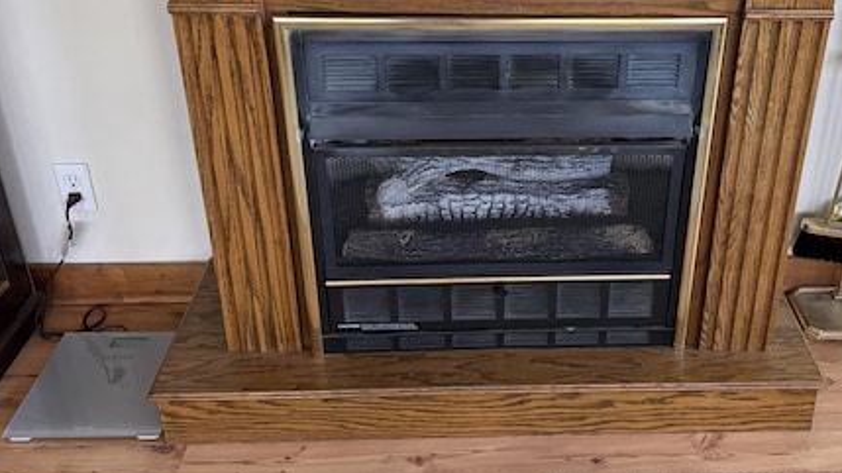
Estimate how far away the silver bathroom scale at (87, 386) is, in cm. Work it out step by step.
Edges: (3, 431), (161, 429)
Physical span ~ 30.0 cm
Span in pixels = sqrt((161 - 3)**2 + (431 - 429)**2) = 158 px
Focal length ~ 930 px
Distance from the camera = focal length * physical span / span in pixels = 930 * 30.0 / 158 = 176.6 cm
